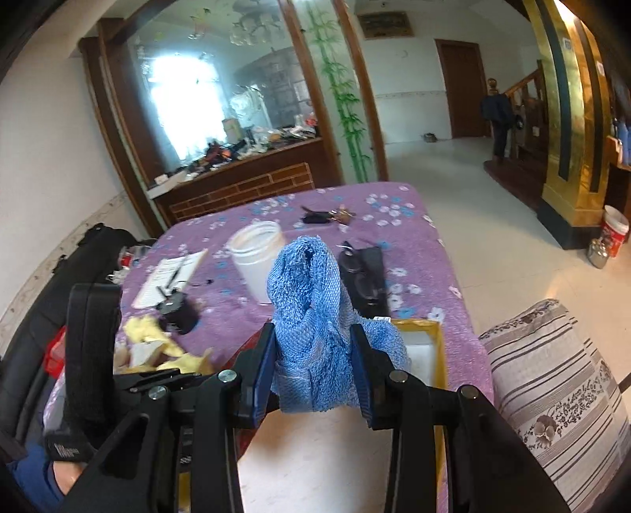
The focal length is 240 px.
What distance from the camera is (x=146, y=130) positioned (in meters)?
1.238

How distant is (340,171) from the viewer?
49.63 inches

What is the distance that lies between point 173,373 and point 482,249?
177.4 centimetres

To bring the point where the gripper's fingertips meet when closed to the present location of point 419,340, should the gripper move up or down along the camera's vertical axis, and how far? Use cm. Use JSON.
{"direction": "down", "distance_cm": 4.4}

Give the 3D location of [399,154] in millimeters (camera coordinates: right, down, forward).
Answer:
(1336, -1724, 3279)

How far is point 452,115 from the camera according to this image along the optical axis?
328.0 cm

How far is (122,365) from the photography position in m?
0.286

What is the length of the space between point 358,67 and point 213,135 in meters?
0.959

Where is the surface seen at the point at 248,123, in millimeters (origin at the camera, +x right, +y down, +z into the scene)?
(-375, -841, 1217)

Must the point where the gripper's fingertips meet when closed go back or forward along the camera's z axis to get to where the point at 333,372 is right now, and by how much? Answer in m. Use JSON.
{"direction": "back", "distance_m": 0.020}

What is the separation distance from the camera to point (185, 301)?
0.377m

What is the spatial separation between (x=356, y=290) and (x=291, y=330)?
24.6cm

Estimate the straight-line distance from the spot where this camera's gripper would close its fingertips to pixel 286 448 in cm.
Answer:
16.9

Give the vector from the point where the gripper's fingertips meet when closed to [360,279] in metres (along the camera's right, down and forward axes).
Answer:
(0.071, -0.018, 0.230)

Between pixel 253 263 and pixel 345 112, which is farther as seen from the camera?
pixel 345 112

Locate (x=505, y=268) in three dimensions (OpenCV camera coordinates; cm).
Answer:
(122.1, 0.7, 118.5)

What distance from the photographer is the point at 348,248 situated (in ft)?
1.371

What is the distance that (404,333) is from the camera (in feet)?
0.793

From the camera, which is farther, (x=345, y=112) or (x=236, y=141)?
(x=236, y=141)

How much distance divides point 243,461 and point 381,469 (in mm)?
144

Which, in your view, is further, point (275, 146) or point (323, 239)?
point (275, 146)

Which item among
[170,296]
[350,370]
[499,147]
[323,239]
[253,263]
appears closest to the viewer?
[350,370]

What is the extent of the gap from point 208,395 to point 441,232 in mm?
1897

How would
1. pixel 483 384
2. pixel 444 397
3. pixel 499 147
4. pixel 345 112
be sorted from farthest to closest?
pixel 499 147
pixel 345 112
pixel 483 384
pixel 444 397

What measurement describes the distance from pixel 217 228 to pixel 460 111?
4783 millimetres

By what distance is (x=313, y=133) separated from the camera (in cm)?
111.1

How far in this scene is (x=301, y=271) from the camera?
0.128 m
